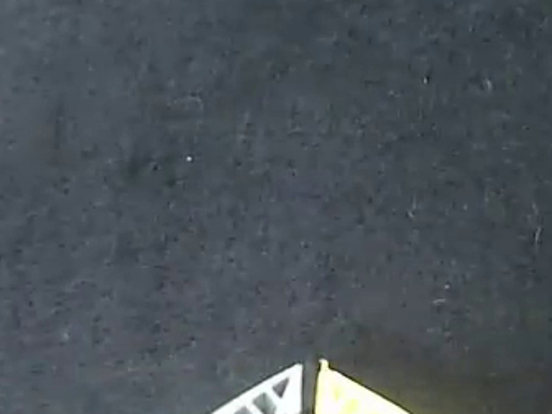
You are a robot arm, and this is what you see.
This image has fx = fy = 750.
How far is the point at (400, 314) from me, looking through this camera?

It's roughly 14.3 cm from the lens.

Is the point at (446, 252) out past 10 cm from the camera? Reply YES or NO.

YES

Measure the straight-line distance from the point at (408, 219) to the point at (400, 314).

1.9 cm or so.

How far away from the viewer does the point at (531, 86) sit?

About 15.2 cm.

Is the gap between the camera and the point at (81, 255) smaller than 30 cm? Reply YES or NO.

YES

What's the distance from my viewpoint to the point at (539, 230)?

It's roughly 14.5 cm from the lens.

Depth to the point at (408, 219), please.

Roughly 14.7 cm.

